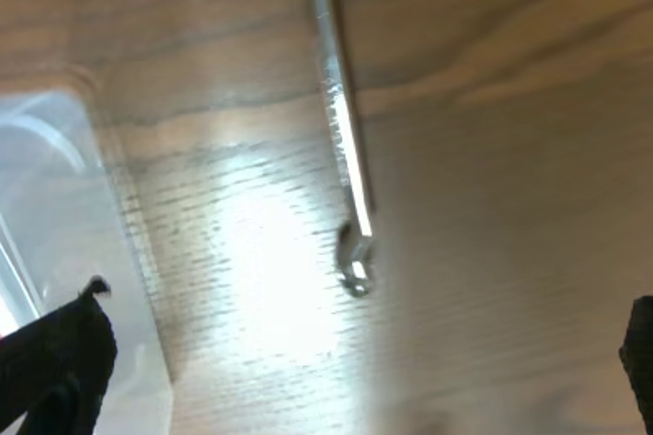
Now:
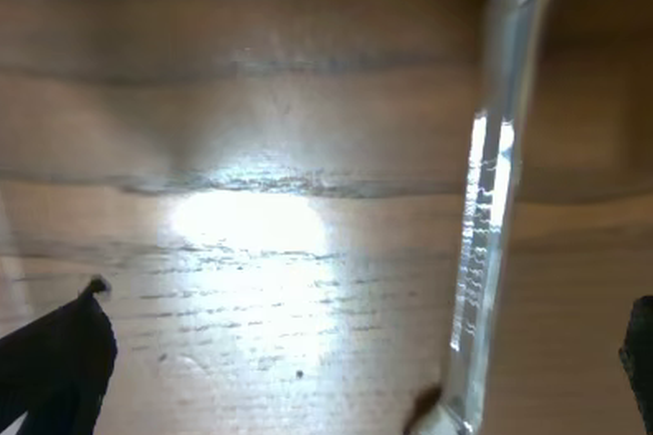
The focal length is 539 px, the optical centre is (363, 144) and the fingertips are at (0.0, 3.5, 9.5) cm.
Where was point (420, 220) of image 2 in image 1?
[306, 112]
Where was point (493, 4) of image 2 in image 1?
out of view
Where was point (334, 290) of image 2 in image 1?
[270, 166]
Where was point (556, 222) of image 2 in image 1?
[389, 98]
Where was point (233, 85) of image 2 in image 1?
[186, 50]
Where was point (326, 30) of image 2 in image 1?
[226, 12]
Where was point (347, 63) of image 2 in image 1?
[242, 27]
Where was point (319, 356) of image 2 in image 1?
[270, 213]
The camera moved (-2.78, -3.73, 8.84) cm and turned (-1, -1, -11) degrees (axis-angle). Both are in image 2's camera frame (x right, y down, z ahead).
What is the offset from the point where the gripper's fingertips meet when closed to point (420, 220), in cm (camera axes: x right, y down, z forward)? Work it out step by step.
Match in image 1: (306, 112)
Lens distortion: small
With the camera's turn undone = (306, 112) rotated by (1, 1, 11) degrees = (323, 93)
Parallax in y = 93 - 220 = -127 px
Pixels from centre = 93 - 144 = -51 px
Depth = (focal length * move down - pixels from centre * move ahead) / parallax = (539 * (-3.73) - (-51) * 8.84) / (-127) = (-2010.47 - (-450.84)) / (-127) = -1559.63 / (-127) = 12.3 cm
Right of the camera = (x - centre x) * depth / focal length = (420 - 363) * 12.3 / 539 = 1.3 cm
Down from the camera = (y - centre y) * depth / focal length = (220 - 144) * 12.3 / 539 = 1.7 cm
From the fingertips = (right, down, depth) - fingertips = (1.3, 1.7, 12.3) - (0.0, 3.5, 9.5) = (1.3, -1.8, 2.8) cm
Between the fingers? no
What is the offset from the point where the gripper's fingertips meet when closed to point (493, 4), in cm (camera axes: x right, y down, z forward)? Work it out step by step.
Match in image 1: out of view, so can't triangulate
Depth ~ 10.2 cm
Right of the camera = (x - centre x) * depth / focal length = (493 - 363) * 10.2 / 539 = 2.5 cm
Down from the camera = (y - centre y) * depth / focal length = (4 - 144) * 10.2 / 539 = -2.6 cm
From the fingertips = (right, down, depth) - fingertips = (2.5, -2.6, 10.2) - (0.0, 3.5, 9.5) = (2.5, -6.1, 0.7) cm
Between the fingers? no
